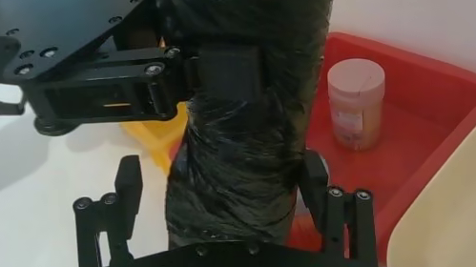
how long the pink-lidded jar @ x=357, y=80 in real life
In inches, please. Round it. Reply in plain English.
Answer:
Tip to tip, the pink-lidded jar @ x=357, y=80 measures about 4 inches.
